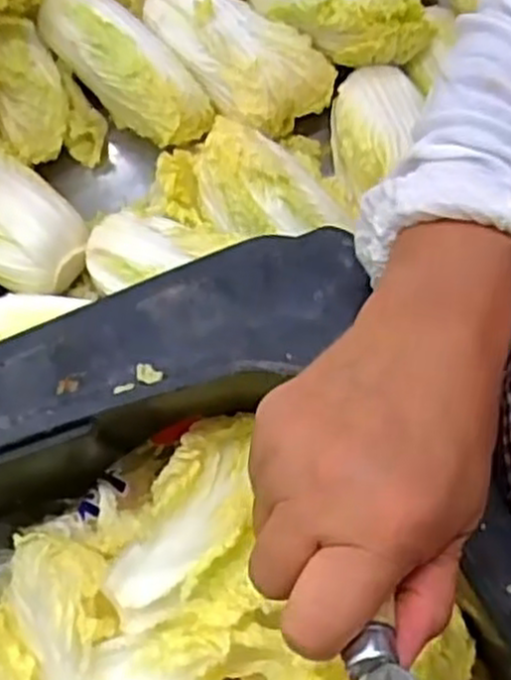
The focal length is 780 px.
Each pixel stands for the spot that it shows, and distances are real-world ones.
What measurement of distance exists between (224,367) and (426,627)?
0.169m

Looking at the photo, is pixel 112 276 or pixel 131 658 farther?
pixel 112 276

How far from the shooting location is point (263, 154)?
0.504 metres

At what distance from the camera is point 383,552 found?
234 mm

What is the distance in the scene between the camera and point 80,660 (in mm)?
420

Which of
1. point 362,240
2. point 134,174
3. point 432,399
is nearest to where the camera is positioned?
point 432,399

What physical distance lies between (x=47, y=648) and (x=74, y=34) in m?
0.382

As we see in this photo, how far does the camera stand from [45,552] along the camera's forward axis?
42.4 centimetres

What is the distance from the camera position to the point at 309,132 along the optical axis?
57.4 centimetres

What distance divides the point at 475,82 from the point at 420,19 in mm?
211

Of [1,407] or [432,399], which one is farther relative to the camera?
[1,407]

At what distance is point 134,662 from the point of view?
423mm

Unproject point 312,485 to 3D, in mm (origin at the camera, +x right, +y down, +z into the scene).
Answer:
(18, 46, 247)

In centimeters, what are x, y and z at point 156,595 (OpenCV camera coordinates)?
(-5.2, 13.4, 41.4)

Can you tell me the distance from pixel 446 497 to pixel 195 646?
0.679 feet

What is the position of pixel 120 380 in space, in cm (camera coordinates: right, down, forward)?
(-6.5, 2.0, 38.8)

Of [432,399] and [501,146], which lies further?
[501,146]

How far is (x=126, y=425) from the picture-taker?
407 millimetres

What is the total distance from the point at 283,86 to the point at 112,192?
0.497ft

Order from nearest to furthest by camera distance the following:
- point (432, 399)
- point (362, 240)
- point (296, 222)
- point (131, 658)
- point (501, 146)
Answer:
point (432, 399), point (501, 146), point (362, 240), point (131, 658), point (296, 222)

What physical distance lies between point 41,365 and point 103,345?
3.2 cm

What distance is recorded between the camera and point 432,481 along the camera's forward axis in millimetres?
242

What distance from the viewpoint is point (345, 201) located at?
0.525m
